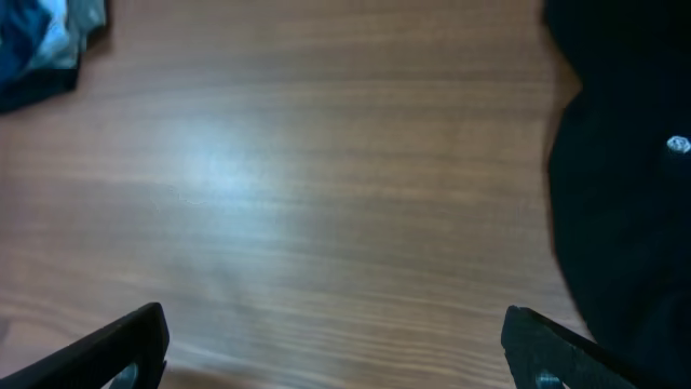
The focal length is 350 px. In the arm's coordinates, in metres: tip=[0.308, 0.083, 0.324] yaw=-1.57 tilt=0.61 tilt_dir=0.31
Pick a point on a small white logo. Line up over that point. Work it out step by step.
Small white logo: at (677, 145)
Going straight down, the gripper lands at: (403, 264)
Error right in the picture ≈ 0.283 m
Error up in the picture ≈ 0.126 m
Picture right, in the arm's axes = (cos(yaw), sin(yaw)) = (cos(-1.57), sin(-1.57)) = (0.001, -1.000)
Picture up, in the arm's axes = (-sin(yaw), cos(yaw)) = (1.000, 0.001)
Move = error right × picture right + error up × picture up = 0.283 × (0.001, -1.000) + 0.126 × (1.000, 0.001) = (0.126, -0.283) m
Goal = tip + move = (0.308, 0.083) + (0.126, -0.283) = (0.434, -0.200) m
Distance to move = √(0.126² + (-0.283)²) = 0.310 m
Lined up before the move (within 0.02 m)? 0.310 ≥ 0.02, so no
